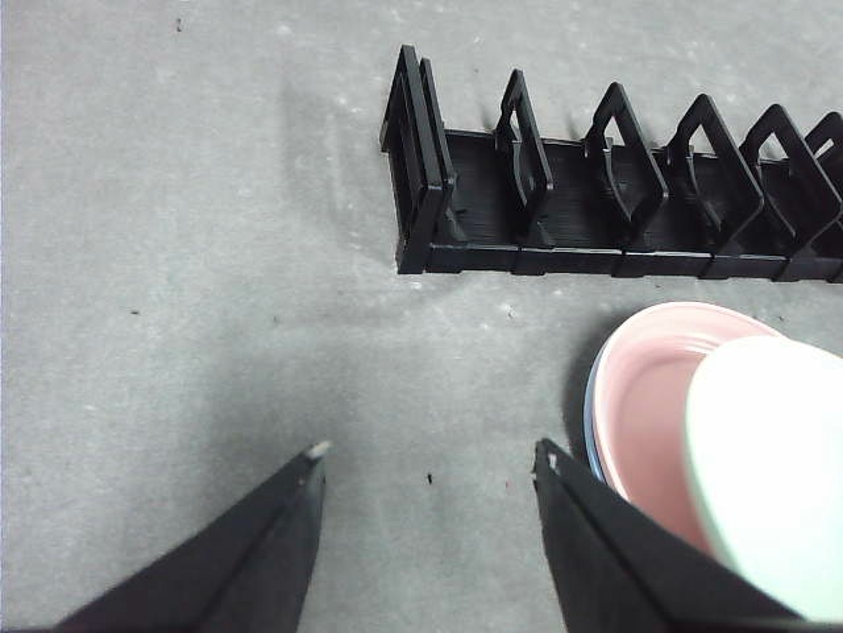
**Question:** If the end effector should aim straight at the green plate at (x=771, y=462), what in-plane move is needed?
1. 17.3 cm to the right, 10.7 cm up
2. 17.3 cm to the left, 10.7 cm up
3. 17.3 cm to the right, 10.7 cm down
4. 17.3 cm to the left, 10.7 cm down
**Answer:** 3

**Question:** Is the black dish rack at (x=619, y=198) inside 86 cm of the manipulator's finger tips?
1. Yes
2. No
**Answer:** 1

**Question:** Going 20 cm along the direction the fingers point: short of the green plate at (x=771, y=462) still?
1. Yes
2. No
**Answer:** 2

**Question:** How much lateral travel brings the tool tip in line with the pink plate at (x=646, y=397)?
1. 13.4 cm to the right
2. 13.4 cm to the left
**Answer:** 1

**Question:** Would moving the gripper 50 cm in its pointing direction leave it still before the pink plate at (x=646, y=397)?
1. No
2. Yes
**Answer:** 1

